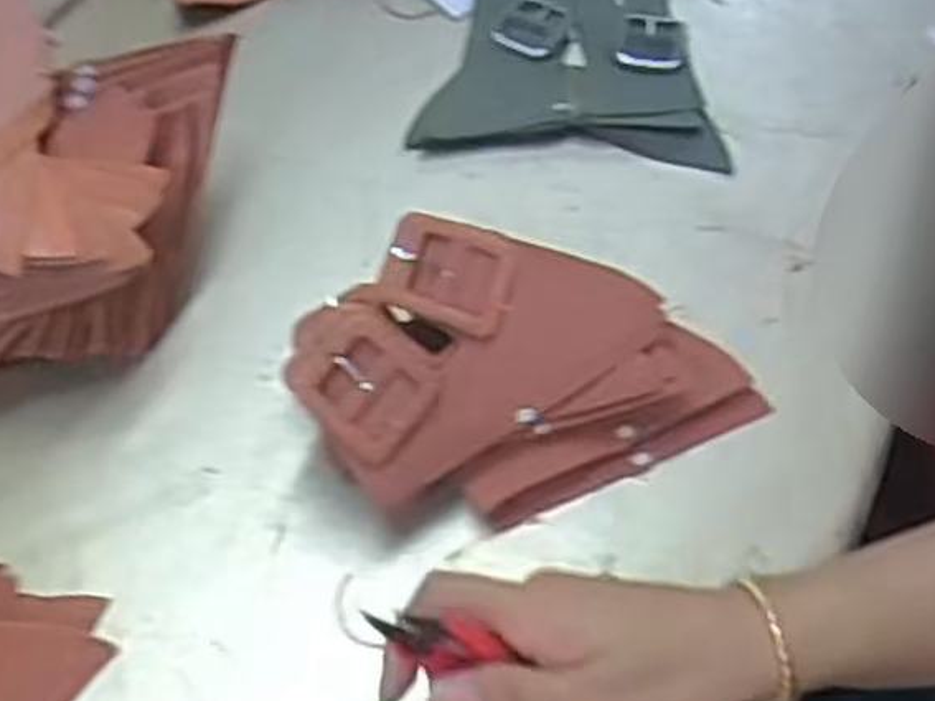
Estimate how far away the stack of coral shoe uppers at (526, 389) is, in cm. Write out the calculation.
Edges: (282, 374), (748, 374)
True size ≈ 21.7 cm
Size in pixels = 748 − 282 = 466 px
Focal length ≈ 1210 px
Distance = focal length × true size ÷ size in pixels = 1210 × 21.7 ÷ 466 = 56.3 cm
